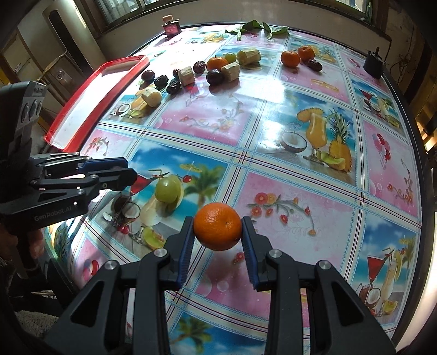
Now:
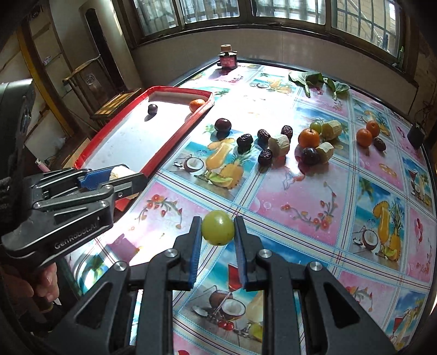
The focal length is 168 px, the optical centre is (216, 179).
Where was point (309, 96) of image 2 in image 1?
[239, 40]
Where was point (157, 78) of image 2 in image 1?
hidden
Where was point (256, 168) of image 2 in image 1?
[166, 98]
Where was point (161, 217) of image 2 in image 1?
[96, 151]
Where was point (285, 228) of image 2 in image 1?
[180, 135]
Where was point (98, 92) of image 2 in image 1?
[69, 84]
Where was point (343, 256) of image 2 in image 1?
[249, 156]
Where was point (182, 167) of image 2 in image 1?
[115, 113]
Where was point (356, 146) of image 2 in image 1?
[281, 67]
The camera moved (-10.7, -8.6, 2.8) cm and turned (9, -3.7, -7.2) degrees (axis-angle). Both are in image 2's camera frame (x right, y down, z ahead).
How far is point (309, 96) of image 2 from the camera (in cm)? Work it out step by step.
Match in image 1: (239, 40)
Lens distortion: too large to triangulate
Depth ≈ 33.3 cm
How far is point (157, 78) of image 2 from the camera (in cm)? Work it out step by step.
Match in image 1: hidden, so can't triangulate
Depth ≈ 156.3 cm
